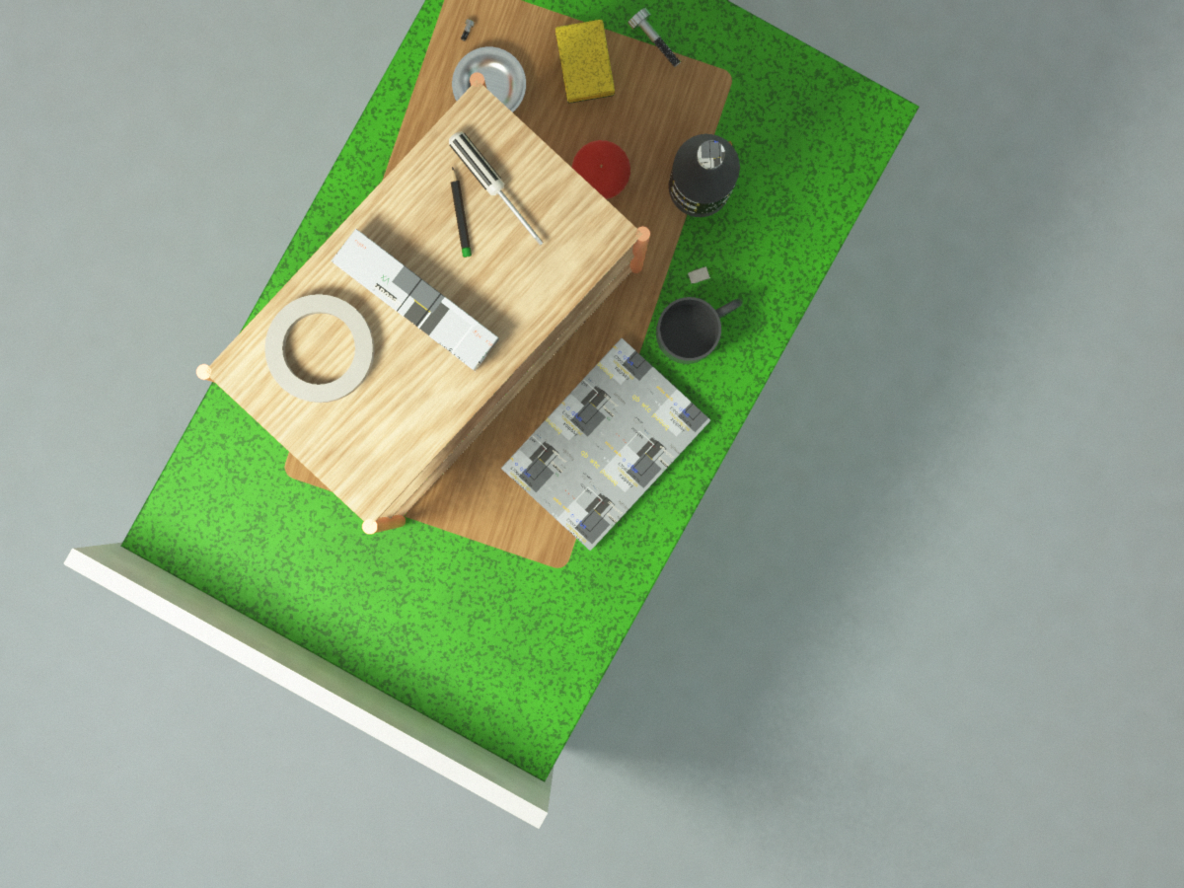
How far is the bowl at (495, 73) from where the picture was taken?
approximately 307 centimeters
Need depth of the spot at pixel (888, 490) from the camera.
approximately 374 centimeters
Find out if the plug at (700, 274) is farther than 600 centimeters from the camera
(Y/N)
N
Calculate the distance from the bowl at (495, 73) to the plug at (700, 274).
approximately 35 centimeters
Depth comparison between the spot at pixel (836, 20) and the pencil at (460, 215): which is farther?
the spot at pixel (836, 20)
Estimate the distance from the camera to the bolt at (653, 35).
approximately 306 centimeters
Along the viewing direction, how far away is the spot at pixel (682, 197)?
approximately 295 centimeters
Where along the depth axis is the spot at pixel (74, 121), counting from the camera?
approximately 375 centimeters
